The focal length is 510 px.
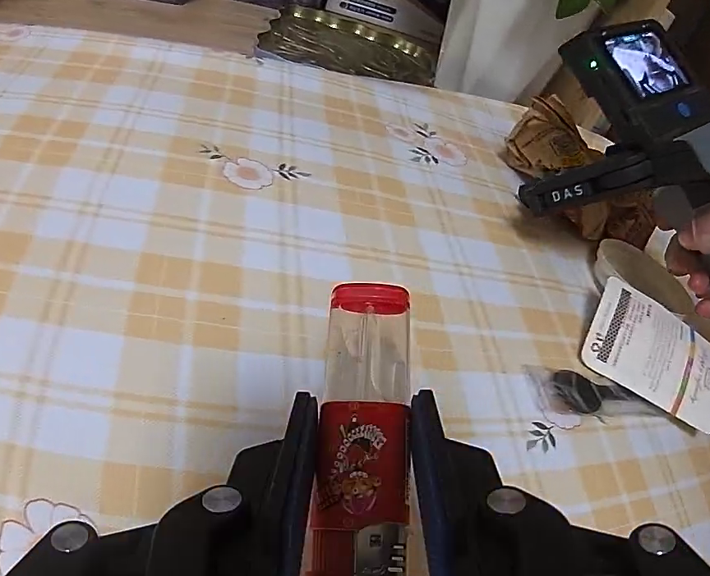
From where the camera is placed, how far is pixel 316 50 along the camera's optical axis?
520mm

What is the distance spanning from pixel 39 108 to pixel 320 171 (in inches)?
7.48

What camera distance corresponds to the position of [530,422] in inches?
9.10

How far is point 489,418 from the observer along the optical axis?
225mm

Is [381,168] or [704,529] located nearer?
[704,529]

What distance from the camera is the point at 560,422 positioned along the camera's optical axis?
23.7 cm

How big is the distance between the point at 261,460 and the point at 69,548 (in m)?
0.042

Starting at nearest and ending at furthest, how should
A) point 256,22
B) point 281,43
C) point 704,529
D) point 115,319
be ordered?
point 115,319, point 704,529, point 281,43, point 256,22

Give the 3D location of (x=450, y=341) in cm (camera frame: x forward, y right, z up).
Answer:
(25.0, 4.8, -2.7)

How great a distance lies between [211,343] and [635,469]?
226mm

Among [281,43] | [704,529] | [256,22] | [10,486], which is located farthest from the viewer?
[256,22]

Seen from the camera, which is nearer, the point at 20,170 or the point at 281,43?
the point at 20,170

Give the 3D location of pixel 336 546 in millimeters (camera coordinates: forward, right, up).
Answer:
(102, -4, -57)

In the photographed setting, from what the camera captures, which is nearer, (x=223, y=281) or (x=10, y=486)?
(x=10, y=486)

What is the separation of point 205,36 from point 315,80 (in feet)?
0.553

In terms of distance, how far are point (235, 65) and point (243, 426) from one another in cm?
30.9

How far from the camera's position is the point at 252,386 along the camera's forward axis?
196 mm

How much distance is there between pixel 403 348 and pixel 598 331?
19.7 centimetres

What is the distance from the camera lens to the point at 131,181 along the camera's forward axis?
249 mm

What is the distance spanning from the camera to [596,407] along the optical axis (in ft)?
0.821

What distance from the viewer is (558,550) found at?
63 millimetres

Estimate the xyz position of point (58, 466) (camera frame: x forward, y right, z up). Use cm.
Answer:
(14.5, -10.2, -6.2)

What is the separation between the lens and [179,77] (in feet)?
1.107
